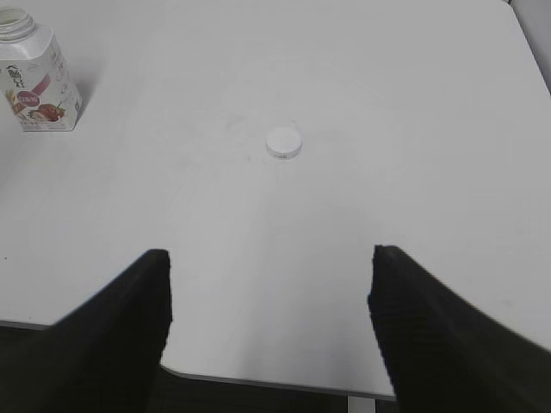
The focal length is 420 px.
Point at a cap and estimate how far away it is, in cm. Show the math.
Pixel: (283, 143)
Edge pixels: (265, 145), (301, 140)
Size in the image = sqrt((301 - 265)^2 + (145 - 140)^2) = 36 px
Physical size: about 4.0 cm
Depth = focal length * physical size / size in the image = 420 * 4.0 / 36 = 46.7 cm
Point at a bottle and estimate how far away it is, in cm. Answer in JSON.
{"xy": [37, 82], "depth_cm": 40.0}
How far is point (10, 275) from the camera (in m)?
0.359
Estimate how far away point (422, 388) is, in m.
0.088
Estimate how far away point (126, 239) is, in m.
0.384
